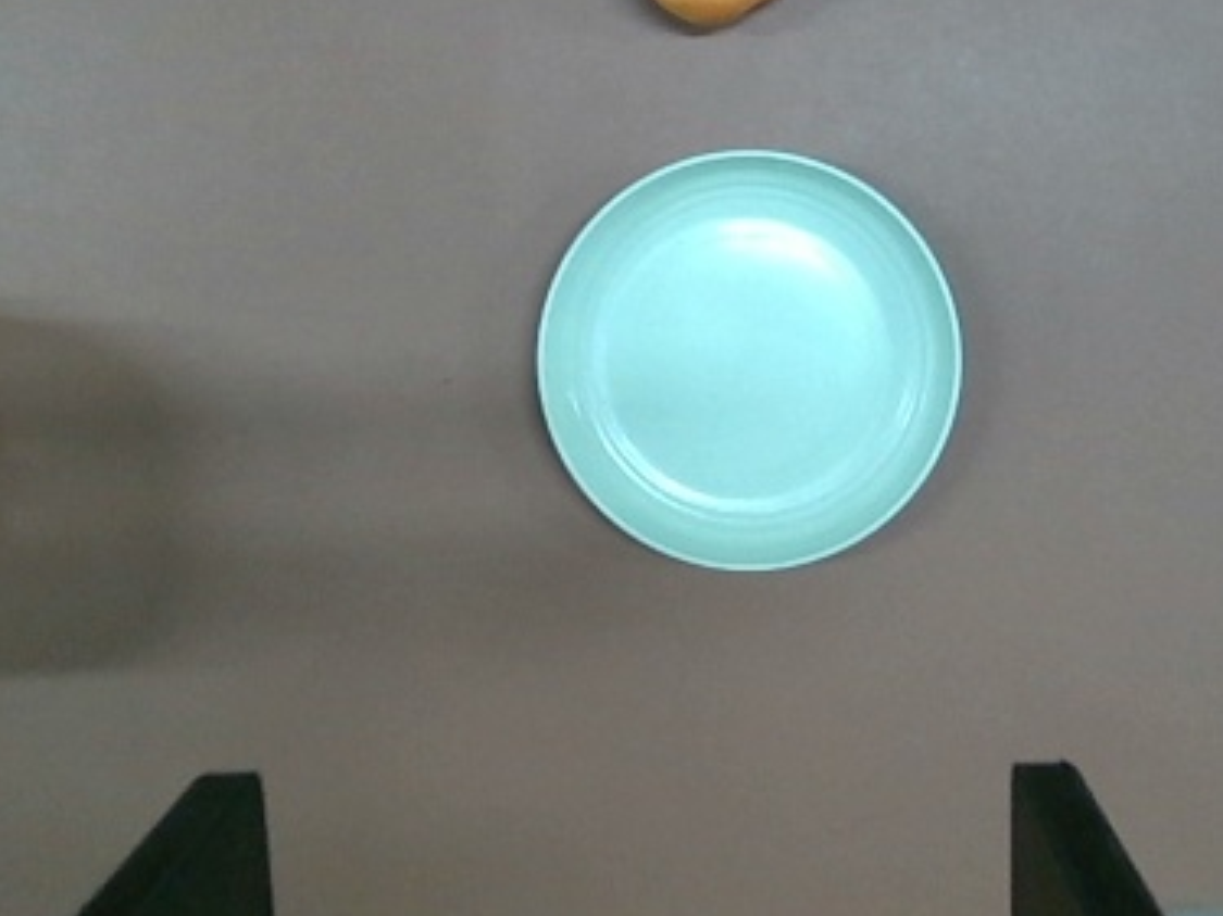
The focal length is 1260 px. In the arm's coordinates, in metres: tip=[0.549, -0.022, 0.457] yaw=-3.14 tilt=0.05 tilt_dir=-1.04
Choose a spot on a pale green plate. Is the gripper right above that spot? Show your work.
Pale green plate: pixel (751, 353)
Spot straight below the gripper: (740, 353)
Offset right in the picture: about 0.005 m
Offset up in the picture: about 0.000 m
Picture right, in the arm's axes = (cos(yaw), sin(yaw)) = (cos(-3.14), sin(-3.14)) = (-1.000, -0.002)
Picture up, in the arm's axes = (-sin(yaw), cos(yaw)) = (0.002, -1.000)
Move = offset right * picture right + offset up * picture up = 0.005 * (-1.000, -0.002) + 0.000 * (0.002, -1.000) = (-0.005, 0.000) m
New position = tip + move = (0.549, -0.022) + (-0.005, 0.000) = (0.544, -0.022) m
Length of the move = sqrt((-0.005)^2 + 0.000^2) = 0.005 m
Lined up (within 0.02 m)? 0.005 < 0.02, so yes
